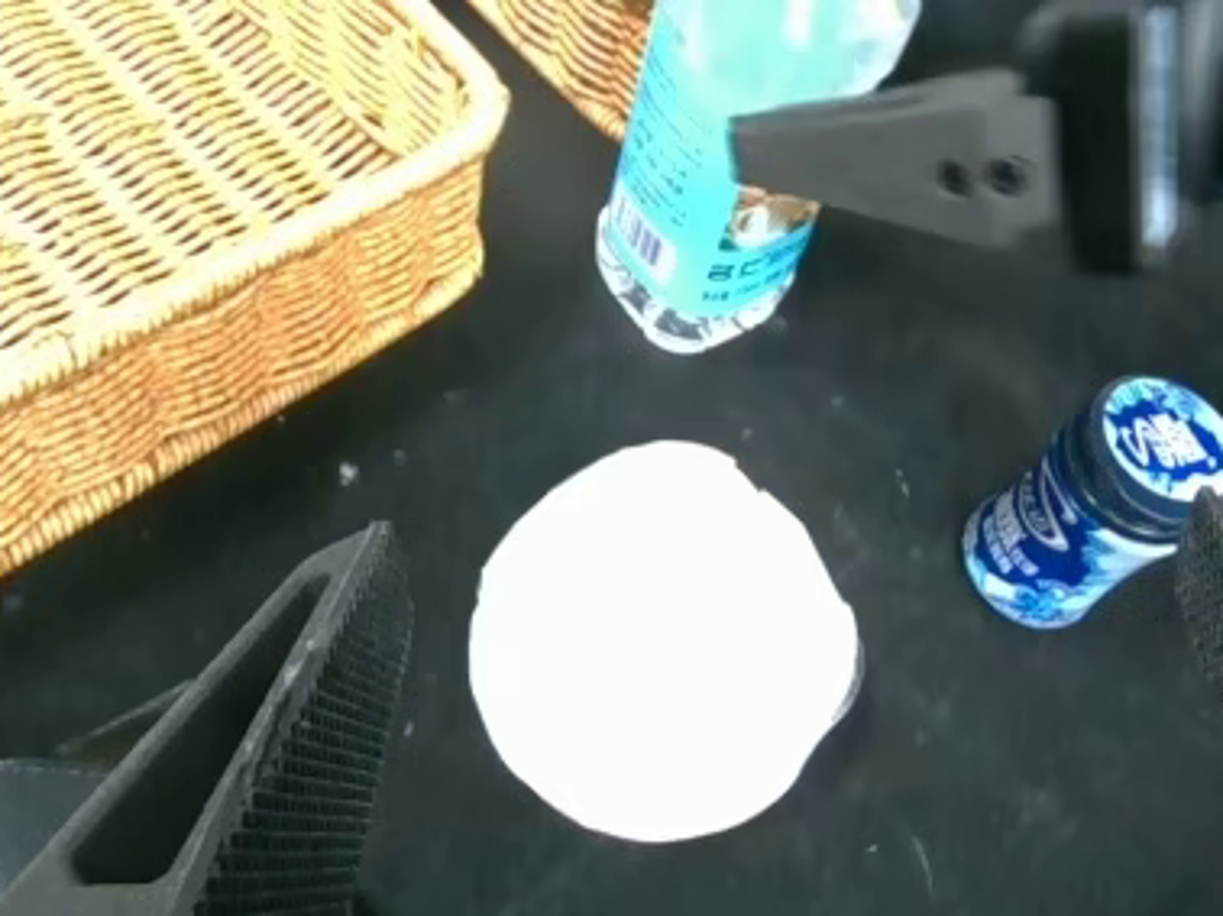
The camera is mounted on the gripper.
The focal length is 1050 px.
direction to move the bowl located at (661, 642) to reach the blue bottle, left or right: right
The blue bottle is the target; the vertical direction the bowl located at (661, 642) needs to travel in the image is up.
